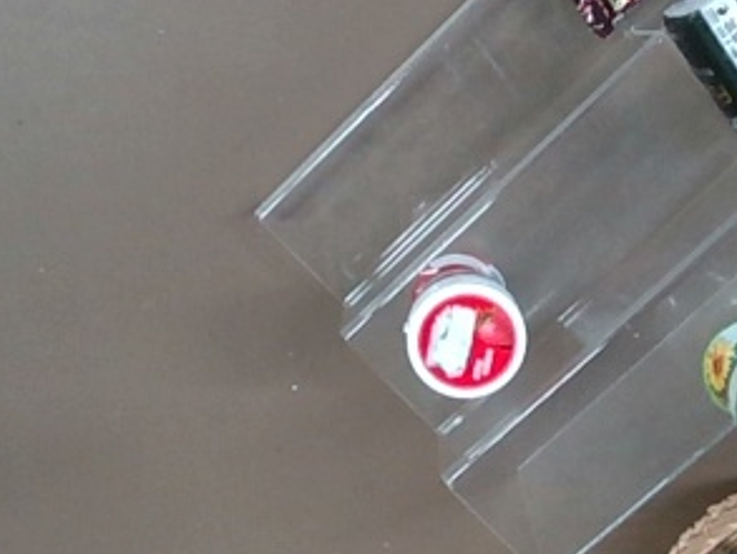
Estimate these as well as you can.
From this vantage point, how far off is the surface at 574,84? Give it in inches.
23 in
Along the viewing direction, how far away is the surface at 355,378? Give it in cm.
63 cm
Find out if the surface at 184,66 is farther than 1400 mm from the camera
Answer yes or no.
no
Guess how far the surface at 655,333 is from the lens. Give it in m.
0.54 m
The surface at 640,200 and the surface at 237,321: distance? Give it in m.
0.26 m
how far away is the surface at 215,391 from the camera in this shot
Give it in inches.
25 in
